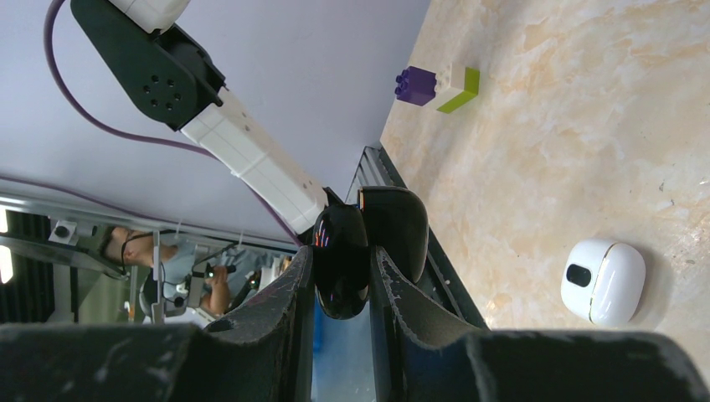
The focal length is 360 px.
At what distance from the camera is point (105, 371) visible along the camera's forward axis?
31mm

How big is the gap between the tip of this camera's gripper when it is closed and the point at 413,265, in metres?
0.031

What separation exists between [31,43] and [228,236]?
19.30 inches

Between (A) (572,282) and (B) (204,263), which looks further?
(B) (204,263)

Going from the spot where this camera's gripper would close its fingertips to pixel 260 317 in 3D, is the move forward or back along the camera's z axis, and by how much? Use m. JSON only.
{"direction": "back", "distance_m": 0.071}

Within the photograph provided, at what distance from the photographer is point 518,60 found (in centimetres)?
36.7

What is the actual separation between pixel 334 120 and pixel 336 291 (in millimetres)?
659

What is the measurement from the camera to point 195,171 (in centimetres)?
76.8

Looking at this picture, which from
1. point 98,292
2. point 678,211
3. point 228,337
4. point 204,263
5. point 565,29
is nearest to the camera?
point 228,337

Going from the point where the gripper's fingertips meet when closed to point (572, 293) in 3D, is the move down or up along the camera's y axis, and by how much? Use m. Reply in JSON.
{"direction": "down", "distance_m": 0.038}

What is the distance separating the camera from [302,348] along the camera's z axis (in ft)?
0.309

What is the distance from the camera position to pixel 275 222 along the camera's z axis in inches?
34.01

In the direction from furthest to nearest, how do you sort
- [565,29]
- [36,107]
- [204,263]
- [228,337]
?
[204,263], [36,107], [565,29], [228,337]

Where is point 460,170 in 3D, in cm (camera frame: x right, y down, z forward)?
(12.5, -4.0, 43.3)

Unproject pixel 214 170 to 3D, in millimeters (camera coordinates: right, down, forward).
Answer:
(-301, -71, 774)

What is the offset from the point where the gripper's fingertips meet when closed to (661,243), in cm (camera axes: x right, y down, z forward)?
(18.5, 0.3, 6.2)

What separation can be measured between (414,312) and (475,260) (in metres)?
0.314

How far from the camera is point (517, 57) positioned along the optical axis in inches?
14.55

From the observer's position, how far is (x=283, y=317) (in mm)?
78

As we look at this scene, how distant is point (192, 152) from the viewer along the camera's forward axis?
2.444 ft

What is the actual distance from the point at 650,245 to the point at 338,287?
0.202 meters

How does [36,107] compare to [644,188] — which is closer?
[644,188]

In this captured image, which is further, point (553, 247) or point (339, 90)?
point (339, 90)

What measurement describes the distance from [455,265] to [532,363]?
39.0cm

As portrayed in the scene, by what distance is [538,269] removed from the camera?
0.292 m

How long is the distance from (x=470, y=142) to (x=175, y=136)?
58.2 centimetres

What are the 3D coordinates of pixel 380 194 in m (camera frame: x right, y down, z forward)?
(0.011, -0.004, 0.152)
